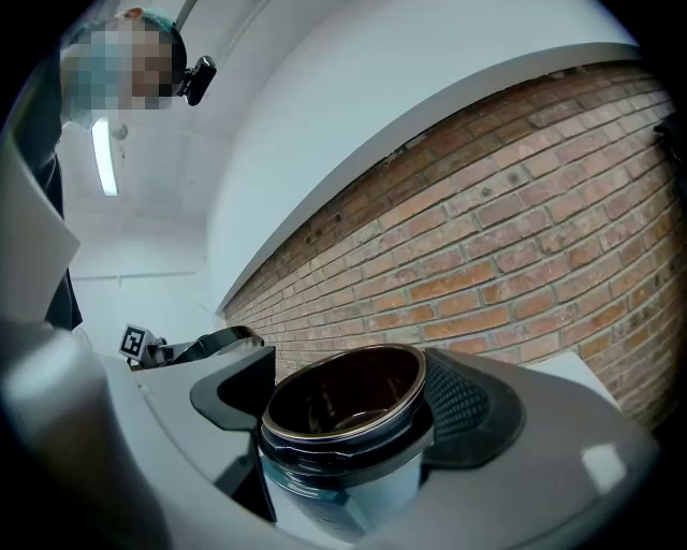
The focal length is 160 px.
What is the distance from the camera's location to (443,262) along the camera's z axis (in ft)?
1.269

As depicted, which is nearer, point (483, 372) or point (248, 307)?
point (483, 372)

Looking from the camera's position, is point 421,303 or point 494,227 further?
point 421,303

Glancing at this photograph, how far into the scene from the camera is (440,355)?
66 mm

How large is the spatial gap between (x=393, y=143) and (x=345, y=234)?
1.101ft

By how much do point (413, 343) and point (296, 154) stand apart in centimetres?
76.7

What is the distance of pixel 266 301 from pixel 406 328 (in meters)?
0.925

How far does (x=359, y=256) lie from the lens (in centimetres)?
55.3

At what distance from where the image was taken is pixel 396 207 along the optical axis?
1.508ft

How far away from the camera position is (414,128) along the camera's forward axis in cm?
33.1

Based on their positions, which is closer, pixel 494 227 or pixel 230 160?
pixel 494 227

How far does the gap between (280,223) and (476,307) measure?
0.701m

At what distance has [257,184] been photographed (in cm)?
75.5

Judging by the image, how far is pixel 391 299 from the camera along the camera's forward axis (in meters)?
0.483

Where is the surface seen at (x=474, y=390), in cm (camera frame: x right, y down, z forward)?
(4.6, 4.3, 4.1)

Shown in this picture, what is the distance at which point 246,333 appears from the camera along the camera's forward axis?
0.280m

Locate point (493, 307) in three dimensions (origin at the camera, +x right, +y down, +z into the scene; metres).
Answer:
(0.360, 0.092, 0.310)
